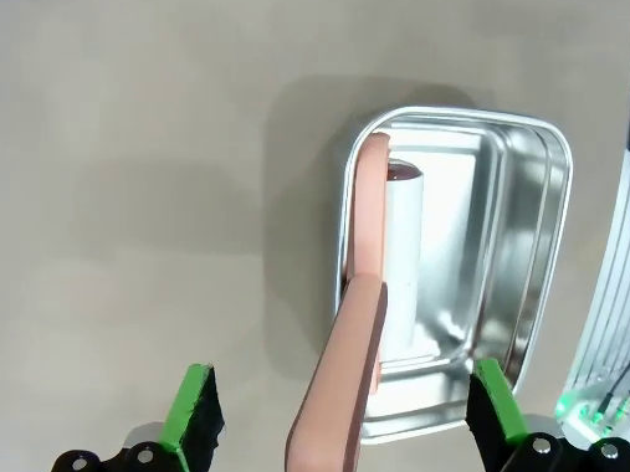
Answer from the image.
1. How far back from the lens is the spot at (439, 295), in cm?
28.6
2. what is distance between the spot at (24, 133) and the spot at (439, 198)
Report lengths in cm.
23.8
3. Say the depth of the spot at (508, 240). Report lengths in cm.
26.3
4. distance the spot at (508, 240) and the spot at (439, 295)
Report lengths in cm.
5.8
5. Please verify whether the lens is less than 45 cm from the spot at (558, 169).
yep
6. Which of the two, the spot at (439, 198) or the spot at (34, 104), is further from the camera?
spot at (439, 198)
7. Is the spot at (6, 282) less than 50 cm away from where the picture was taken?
yep
